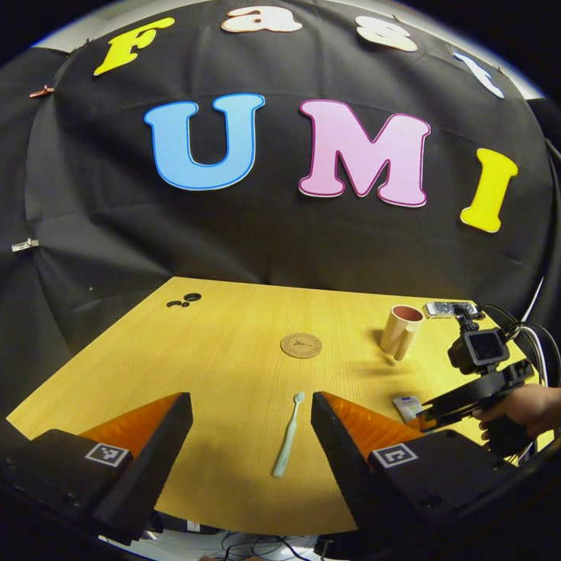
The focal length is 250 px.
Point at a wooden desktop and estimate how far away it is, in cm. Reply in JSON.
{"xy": [222, 343], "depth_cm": 50.4}
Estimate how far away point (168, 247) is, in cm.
73.7
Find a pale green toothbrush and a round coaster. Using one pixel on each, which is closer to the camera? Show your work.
Pale green toothbrush: at (289, 438), depth: about 27.6 cm
Round coaster: at (301, 345), depth: about 49.8 cm
Comparison: 27.6 < 49.8
Closer to the camera: pale green toothbrush
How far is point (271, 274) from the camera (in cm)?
75.7
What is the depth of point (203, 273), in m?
0.80
